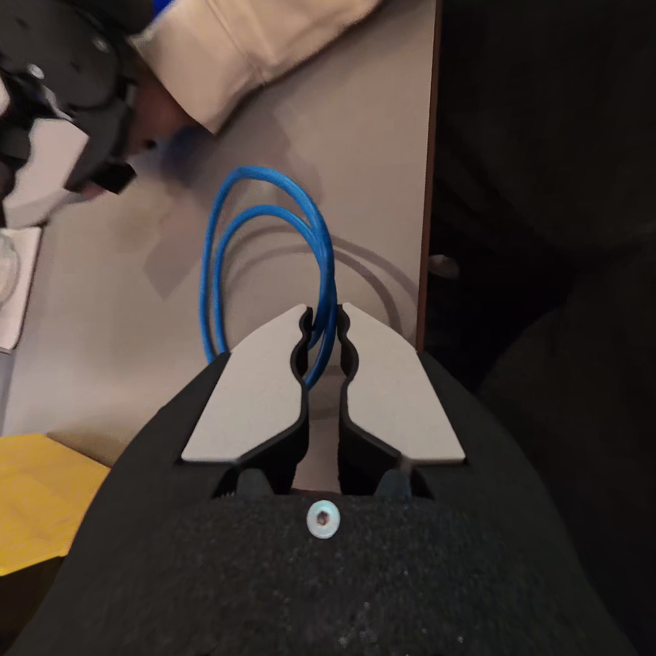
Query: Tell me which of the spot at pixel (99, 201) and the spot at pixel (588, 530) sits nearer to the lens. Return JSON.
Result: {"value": "spot at pixel (588, 530)"}
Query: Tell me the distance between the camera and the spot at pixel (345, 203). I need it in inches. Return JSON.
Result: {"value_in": 7.7}
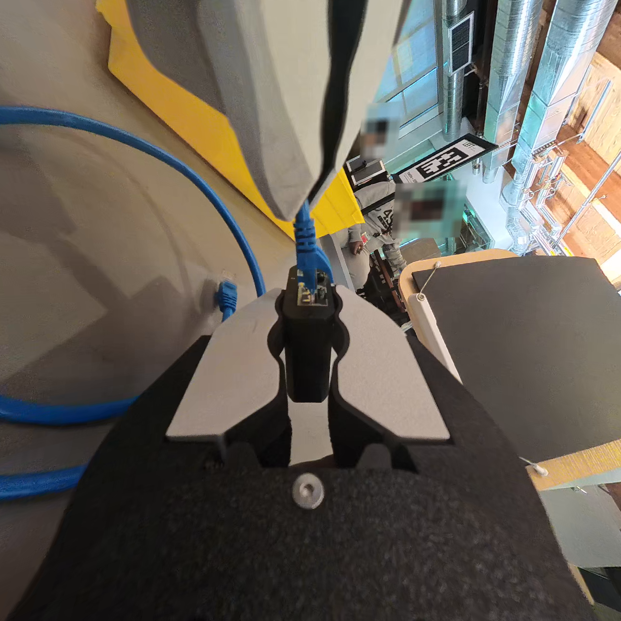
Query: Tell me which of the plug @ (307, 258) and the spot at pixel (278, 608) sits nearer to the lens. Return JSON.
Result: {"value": "spot at pixel (278, 608)"}
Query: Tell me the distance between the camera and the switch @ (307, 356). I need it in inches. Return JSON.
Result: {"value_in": 4.4}
